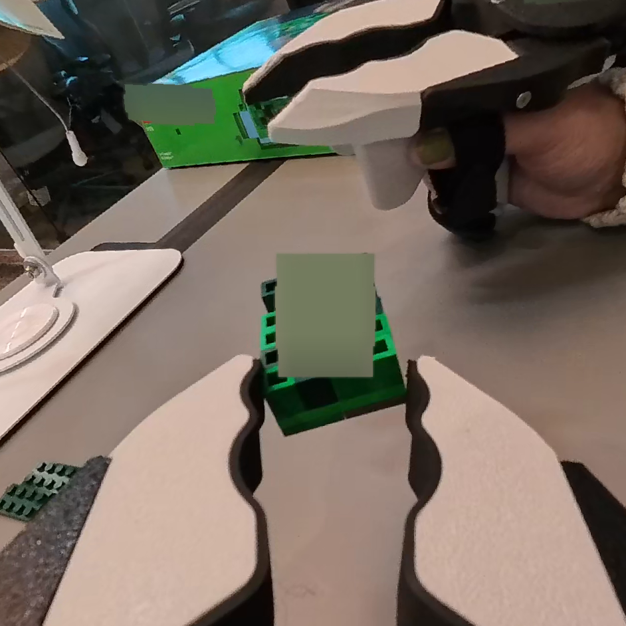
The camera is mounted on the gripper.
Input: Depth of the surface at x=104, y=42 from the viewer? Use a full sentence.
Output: The depth of the surface at x=104, y=42 is 3.447 meters.
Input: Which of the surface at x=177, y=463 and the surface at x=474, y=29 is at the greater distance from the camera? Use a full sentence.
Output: Of the surface at x=177, y=463 and the surface at x=474, y=29, the camera is farther from the surface at x=474, y=29.
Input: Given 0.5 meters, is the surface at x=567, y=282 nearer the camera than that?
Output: Yep
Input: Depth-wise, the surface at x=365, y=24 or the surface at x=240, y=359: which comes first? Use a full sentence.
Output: Of the surface at x=365, y=24 and the surface at x=240, y=359, nearest the camera position is the surface at x=240, y=359.
